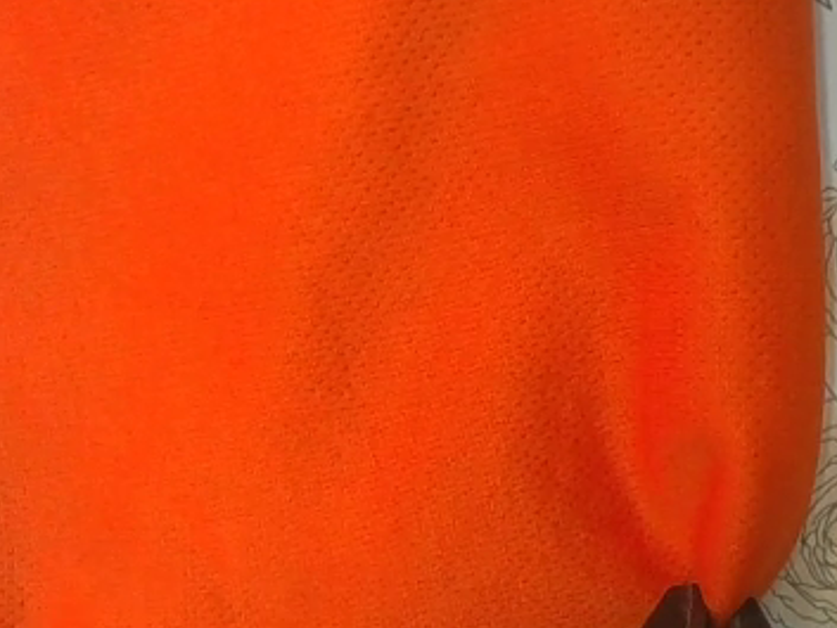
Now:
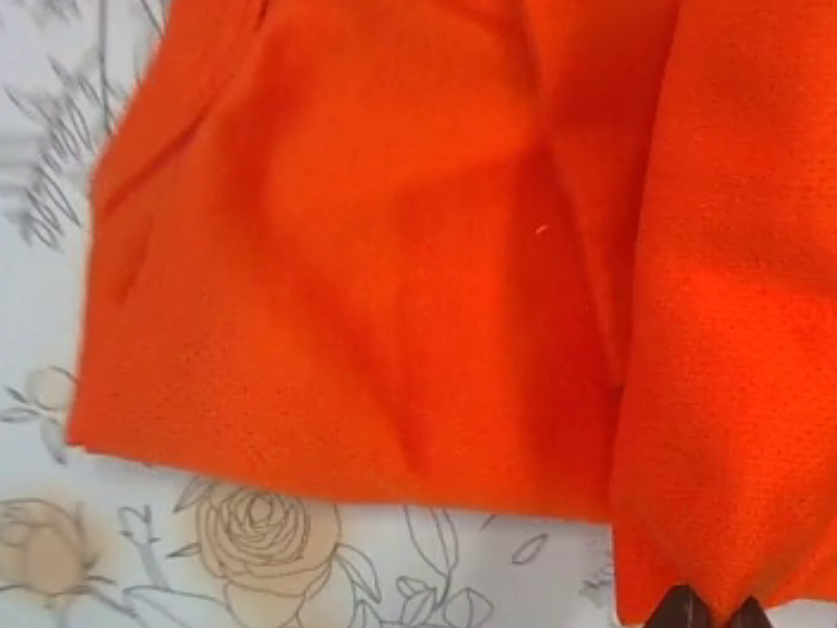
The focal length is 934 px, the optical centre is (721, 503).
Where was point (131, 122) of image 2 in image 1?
out of view
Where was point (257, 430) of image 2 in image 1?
out of view
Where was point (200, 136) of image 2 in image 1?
out of view
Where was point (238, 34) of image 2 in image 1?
out of view
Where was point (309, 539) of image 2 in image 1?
out of view
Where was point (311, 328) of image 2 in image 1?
out of view
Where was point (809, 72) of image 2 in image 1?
out of view
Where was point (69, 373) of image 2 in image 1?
out of view
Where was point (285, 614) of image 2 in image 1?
out of view
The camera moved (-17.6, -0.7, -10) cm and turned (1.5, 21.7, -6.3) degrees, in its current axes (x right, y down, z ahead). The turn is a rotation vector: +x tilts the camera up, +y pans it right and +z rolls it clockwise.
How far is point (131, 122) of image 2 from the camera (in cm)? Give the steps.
Same point in image 1: out of view, so can't triangulate
Depth by eye ≈ 16.1 cm
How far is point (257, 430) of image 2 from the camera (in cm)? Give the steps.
Same point in image 1: out of view, so can't triangulate
Depth by eye ≈ 16.4 cm
